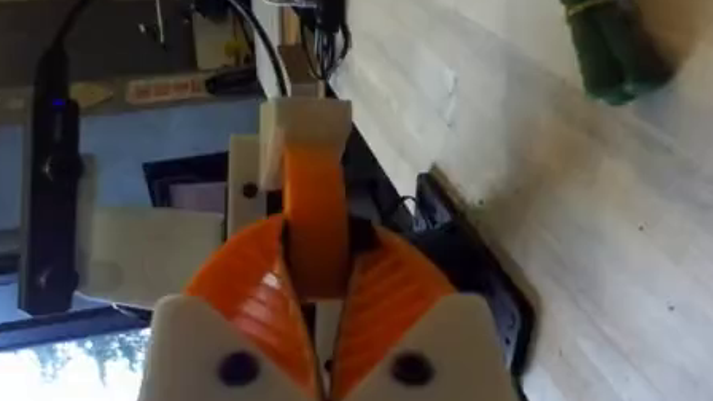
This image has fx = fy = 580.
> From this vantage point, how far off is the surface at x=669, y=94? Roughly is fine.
284 mm.
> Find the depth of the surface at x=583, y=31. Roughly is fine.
289 mm.
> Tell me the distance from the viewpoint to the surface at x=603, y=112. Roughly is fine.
326 mm.
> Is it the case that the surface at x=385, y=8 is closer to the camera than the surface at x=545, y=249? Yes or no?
No.
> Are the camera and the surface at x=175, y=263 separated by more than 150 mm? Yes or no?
Yes.
